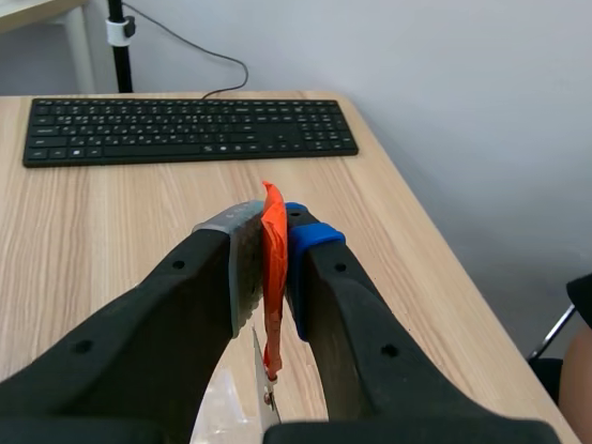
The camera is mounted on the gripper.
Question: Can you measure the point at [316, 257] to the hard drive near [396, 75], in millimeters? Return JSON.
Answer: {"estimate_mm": null}

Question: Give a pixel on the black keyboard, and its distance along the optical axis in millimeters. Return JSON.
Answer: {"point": [187, 128], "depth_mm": 547}

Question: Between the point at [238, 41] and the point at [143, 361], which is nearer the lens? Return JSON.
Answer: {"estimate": "point at [143, 361]"}

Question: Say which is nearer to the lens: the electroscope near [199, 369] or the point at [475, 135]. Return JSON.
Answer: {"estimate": null}

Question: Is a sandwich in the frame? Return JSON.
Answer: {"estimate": false}

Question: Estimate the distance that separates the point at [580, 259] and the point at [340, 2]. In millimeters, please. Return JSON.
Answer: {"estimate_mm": 585}

